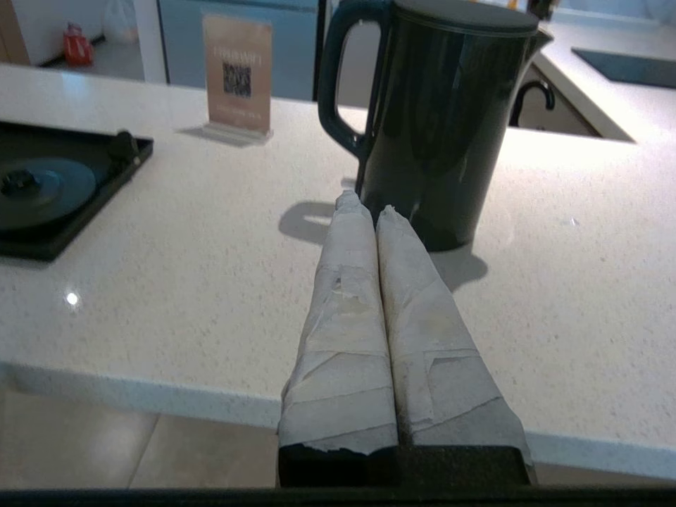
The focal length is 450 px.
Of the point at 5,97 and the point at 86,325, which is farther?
the point at 5,97

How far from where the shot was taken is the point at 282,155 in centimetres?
62.5

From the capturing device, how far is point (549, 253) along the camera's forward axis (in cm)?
50.4

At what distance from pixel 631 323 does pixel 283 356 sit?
326mm

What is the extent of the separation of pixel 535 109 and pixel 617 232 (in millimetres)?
631

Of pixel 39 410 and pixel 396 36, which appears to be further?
pixel 39 410

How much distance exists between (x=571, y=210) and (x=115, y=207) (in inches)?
21.53

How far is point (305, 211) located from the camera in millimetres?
521

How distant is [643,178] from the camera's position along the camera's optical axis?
675 mm

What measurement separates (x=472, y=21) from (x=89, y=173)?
41.6 centimetres

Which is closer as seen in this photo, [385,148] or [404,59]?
[404,59]

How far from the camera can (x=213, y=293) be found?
15.88 inches

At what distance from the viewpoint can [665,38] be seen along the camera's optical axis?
5.007 feet

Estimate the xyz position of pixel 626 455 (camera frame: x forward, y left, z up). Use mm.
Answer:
(337, -214, -151)

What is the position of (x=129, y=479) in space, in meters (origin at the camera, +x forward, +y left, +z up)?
(1.081, 0.500, -0.541)

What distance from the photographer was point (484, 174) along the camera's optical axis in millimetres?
449

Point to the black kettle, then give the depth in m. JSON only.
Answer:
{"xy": [439, 120], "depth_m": 0.403}

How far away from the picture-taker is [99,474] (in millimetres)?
1078
